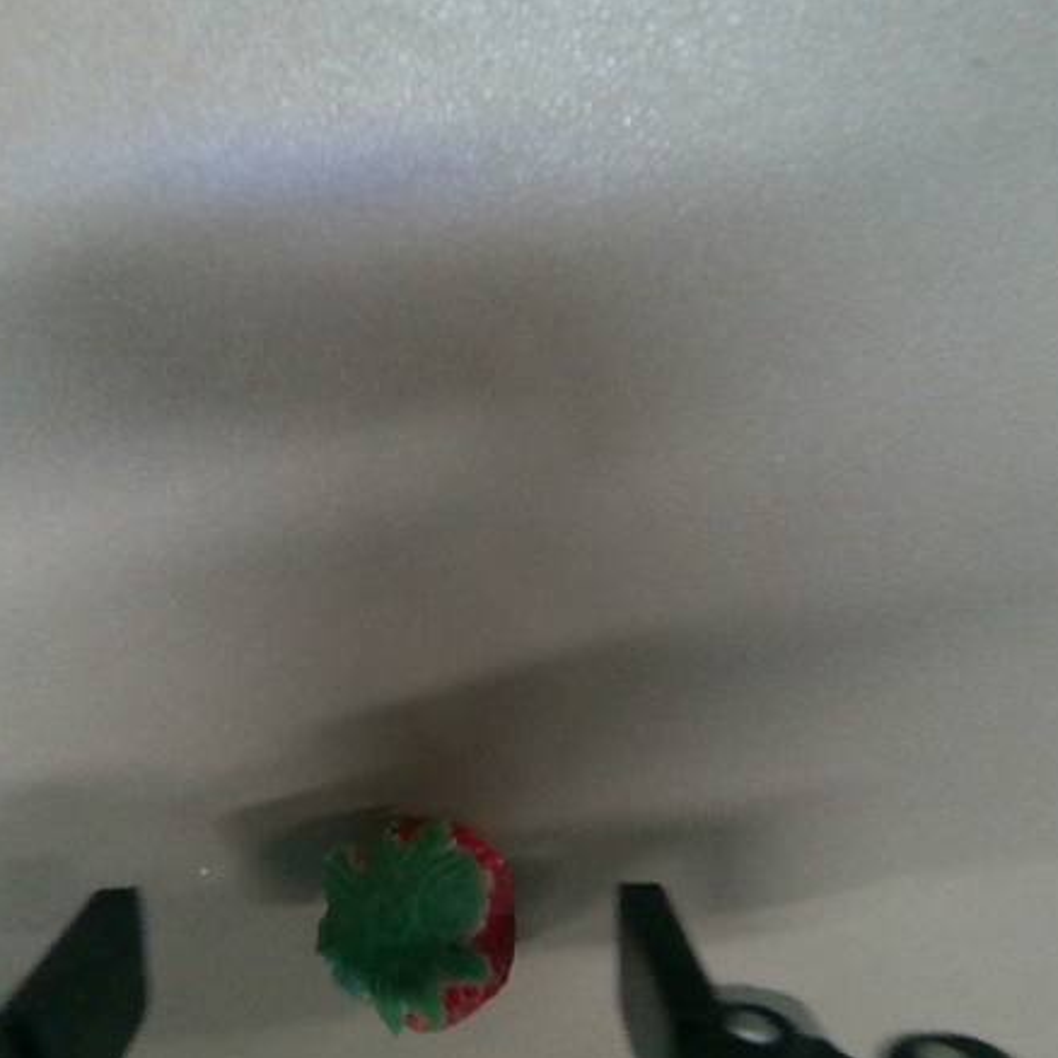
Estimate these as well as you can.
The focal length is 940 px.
The depth of the small red strawberry at [419, 931] is 14.7 cm.
To fit around the small red strawberry at [419, 931], the fingers should spread 3.2 cm.
